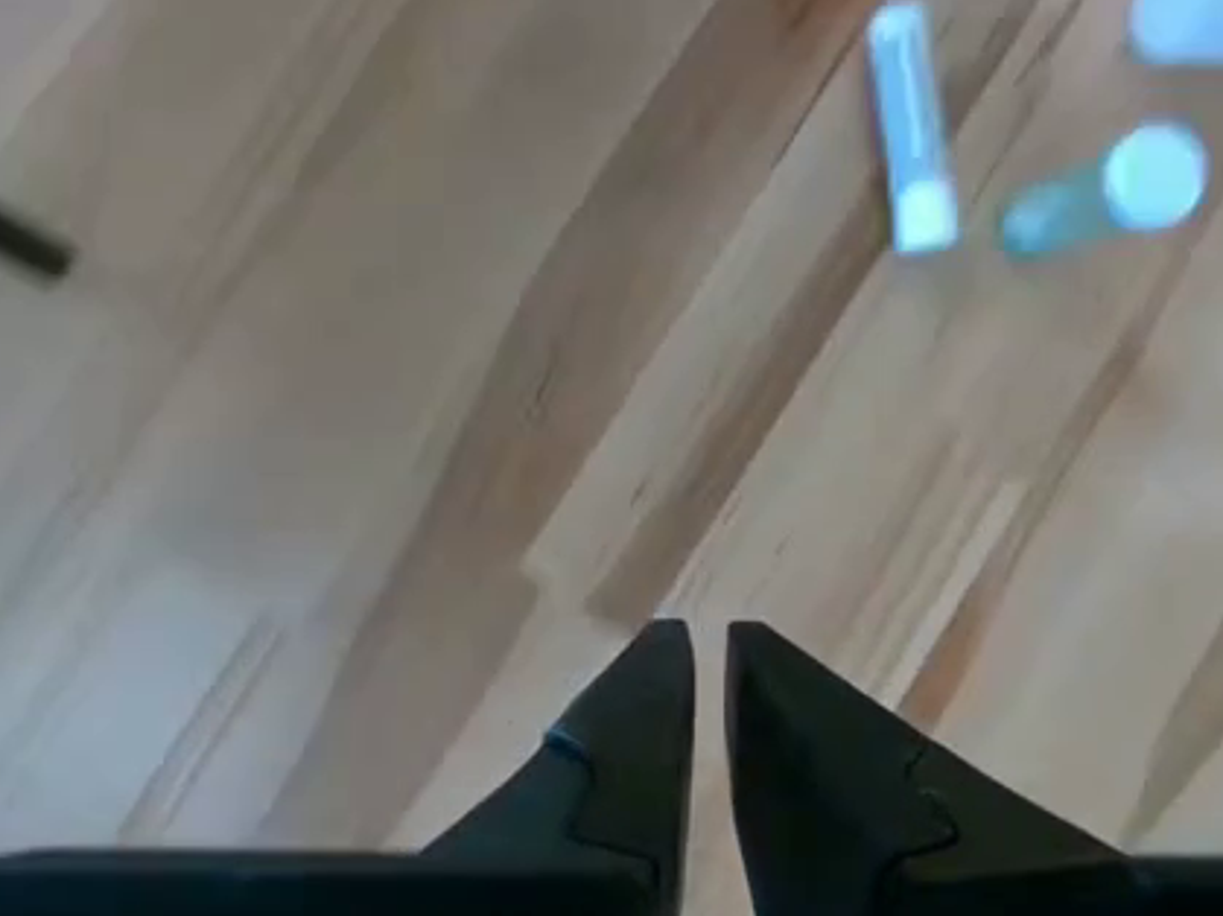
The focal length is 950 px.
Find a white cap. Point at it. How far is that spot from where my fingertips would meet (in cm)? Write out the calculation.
Where the fingertips would meet: pixel (724, 669), depth ≈ 11.0 cm
White cap: pixel (1160, 156), depth ≈ 25.4 cm
Forward = object depth − fingertip depth = 25.4 − 11.0 = 14.4 cm
Right of the fingertips ≈ 13.2 cm
Down from the fingertips ≈ -11.3 cm
Straight-line distance = √(forward² + right² + down²) = √(14.4² + 13.2² + (-11.3)²) = 22.6 cm
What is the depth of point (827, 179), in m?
0.297
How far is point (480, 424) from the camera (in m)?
0.279
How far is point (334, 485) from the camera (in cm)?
27.1
